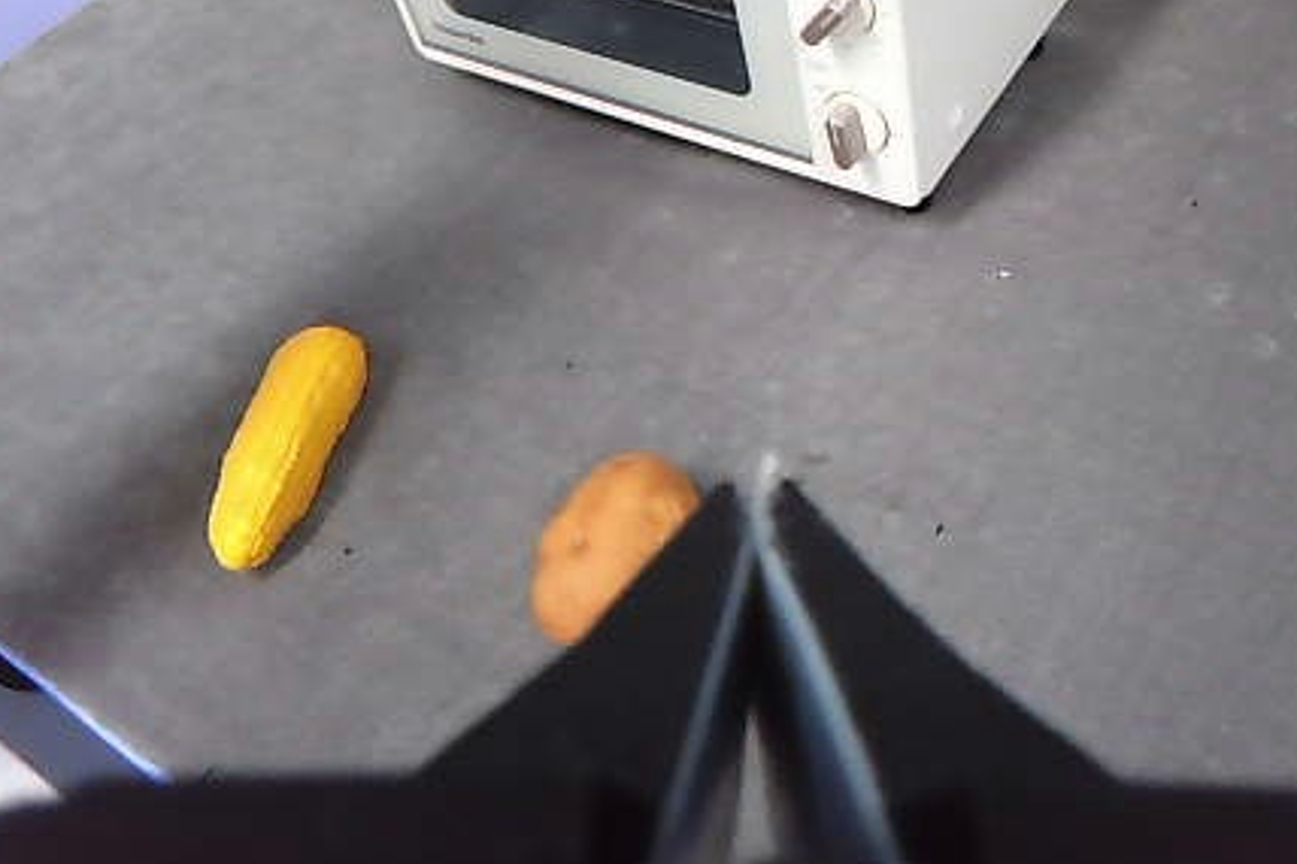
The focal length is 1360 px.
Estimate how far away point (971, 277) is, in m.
0.709
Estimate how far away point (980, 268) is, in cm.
71.1
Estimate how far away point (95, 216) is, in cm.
84.6
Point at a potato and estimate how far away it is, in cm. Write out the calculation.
Pixel: (625, 510)
Endpoints: (534, 613), (668, 461)
Size in the image = √((668 − 534)² + (613 − 461)²) = 203 px
True size ≈ 8.6 cm
Distance = focal length × true size ÷ size in the image = 1360 × 8.6 ÷ 203 = 57.6 cm
